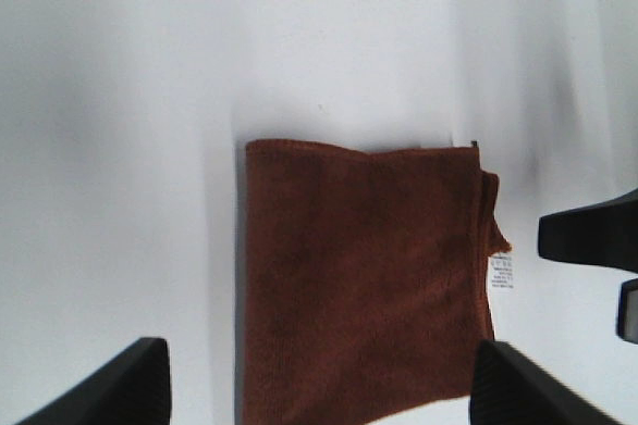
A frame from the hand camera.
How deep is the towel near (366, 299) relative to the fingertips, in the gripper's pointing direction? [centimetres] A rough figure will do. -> 15 cm.
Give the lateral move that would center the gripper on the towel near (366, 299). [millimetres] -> Right: 24 mm.
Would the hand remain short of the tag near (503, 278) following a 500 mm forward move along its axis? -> Nope.
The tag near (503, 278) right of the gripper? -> Yep.
